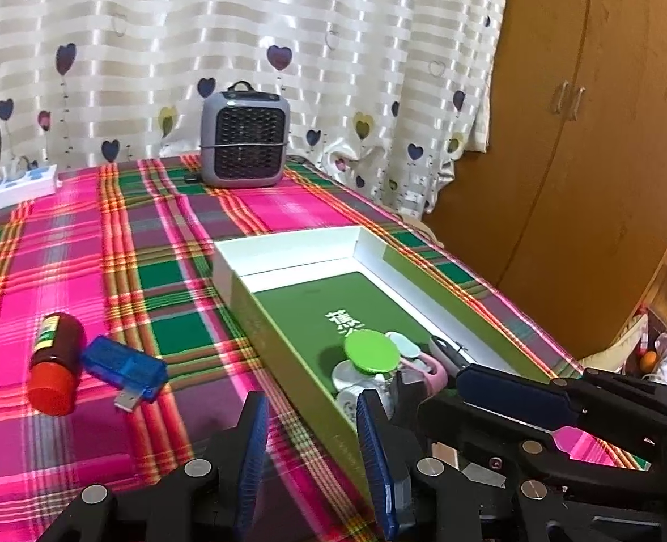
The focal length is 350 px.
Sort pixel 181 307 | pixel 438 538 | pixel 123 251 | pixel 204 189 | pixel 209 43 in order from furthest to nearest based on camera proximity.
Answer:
pixel 209 43
pixel 204 189
pixel 123 251
pixel 181 307
pixel 438 538

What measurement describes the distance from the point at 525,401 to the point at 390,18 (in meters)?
0.890

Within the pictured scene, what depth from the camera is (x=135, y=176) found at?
444 mm

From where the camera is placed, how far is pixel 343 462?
0.151 meters

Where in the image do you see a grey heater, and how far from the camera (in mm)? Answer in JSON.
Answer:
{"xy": [246, 138], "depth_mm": 418}

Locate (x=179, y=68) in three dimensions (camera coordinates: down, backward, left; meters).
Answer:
(-0.422, -0.573, 0.298)

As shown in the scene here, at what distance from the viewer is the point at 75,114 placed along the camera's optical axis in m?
0.481

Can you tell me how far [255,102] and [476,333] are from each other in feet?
1.198

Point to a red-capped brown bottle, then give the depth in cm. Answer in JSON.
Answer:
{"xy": [55, 361], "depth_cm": 13.5}

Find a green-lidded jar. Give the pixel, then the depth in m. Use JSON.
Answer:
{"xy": [370, 351], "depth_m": 0.192}

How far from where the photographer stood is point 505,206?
3.084ft

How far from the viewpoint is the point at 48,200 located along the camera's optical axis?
340mm

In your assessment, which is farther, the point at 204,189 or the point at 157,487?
the point at 204,189

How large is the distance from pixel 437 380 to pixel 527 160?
0.901 m

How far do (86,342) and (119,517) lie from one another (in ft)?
0.540

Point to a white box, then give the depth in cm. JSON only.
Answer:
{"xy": [300, 242], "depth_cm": 29.4}

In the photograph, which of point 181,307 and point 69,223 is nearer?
point 181,307

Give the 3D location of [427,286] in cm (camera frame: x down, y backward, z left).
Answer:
(1.1, -27.9, -7.6)

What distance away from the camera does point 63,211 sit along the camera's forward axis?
32.2cm

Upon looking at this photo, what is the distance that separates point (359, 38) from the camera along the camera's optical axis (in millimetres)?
731

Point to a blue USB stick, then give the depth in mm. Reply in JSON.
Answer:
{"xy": [123, 368], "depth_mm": 161}

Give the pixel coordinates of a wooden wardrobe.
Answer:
[594,123]

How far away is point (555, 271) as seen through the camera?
0.825 metres
